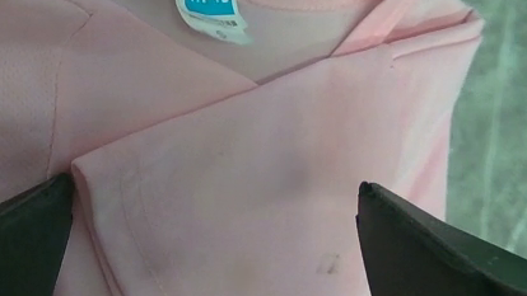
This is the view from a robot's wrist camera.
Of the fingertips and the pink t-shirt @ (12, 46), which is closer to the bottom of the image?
The fingertips
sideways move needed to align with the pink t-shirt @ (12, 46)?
Left by 0.057 metres
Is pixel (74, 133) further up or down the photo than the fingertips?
Up
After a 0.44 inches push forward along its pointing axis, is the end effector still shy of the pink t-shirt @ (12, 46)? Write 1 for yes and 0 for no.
1
